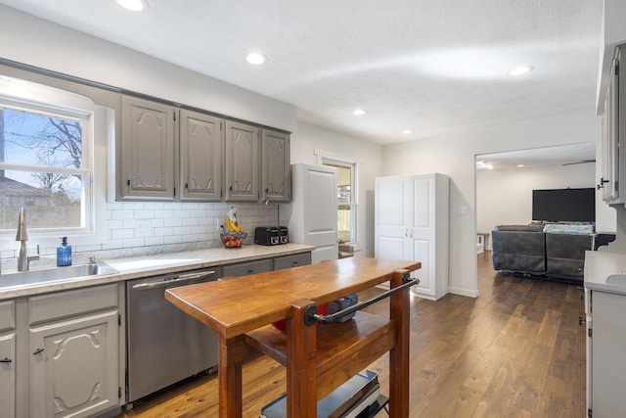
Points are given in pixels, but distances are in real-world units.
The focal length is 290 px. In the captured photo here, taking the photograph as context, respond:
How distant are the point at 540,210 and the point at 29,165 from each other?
10.2 meters

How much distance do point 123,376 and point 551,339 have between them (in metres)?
3.78

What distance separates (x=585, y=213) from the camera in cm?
734

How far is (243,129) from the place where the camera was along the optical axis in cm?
296

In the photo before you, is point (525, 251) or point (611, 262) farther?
point (525, 251)

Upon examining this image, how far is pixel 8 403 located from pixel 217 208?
1.94m

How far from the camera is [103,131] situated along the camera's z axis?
2.37m

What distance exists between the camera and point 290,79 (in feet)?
9.10

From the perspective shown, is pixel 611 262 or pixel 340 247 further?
pixel 340 247

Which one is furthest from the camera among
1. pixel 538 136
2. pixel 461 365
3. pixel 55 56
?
pixel 538 136

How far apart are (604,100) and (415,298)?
3121 mm

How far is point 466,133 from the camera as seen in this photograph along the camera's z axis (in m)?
4.46

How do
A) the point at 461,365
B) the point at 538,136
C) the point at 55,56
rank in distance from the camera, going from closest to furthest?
the point at 55,56
the point at 461,365
the point at 538,136

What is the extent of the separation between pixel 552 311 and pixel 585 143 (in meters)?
2.15

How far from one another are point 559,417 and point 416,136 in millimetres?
3914

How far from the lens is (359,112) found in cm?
366

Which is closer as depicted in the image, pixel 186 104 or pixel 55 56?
pixel 55 56

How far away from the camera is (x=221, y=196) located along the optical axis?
2799 millimetres

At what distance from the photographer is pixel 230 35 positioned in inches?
81.4

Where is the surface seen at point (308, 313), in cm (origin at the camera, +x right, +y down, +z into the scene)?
(-1, 34, 95)

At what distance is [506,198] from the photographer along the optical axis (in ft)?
28.6

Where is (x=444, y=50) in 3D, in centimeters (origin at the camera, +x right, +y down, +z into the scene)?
(101, -122, 225)

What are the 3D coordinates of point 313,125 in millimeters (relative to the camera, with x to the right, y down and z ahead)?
(7, -1201, 4234)
